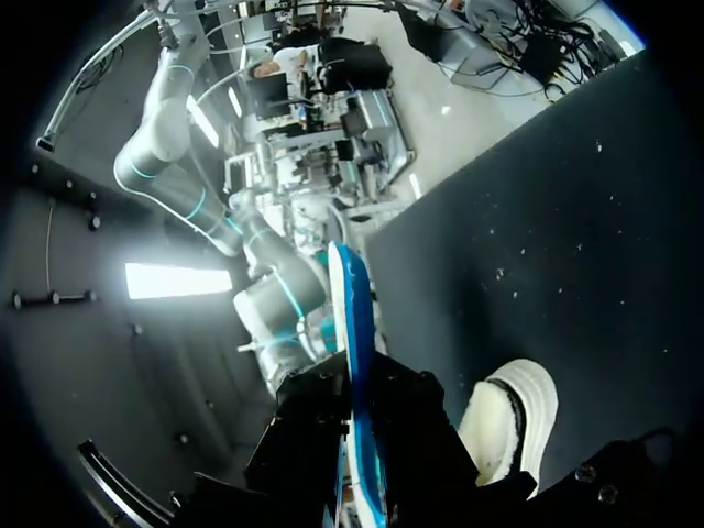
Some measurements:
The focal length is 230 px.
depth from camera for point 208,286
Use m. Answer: Around 2.42 m
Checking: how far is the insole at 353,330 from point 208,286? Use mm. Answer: Around 2979 mm
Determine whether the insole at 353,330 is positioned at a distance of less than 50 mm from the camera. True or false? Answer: False
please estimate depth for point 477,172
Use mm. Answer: Around 176 mm
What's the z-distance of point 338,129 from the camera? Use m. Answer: Around 1.84 m
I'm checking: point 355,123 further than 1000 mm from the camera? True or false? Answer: True
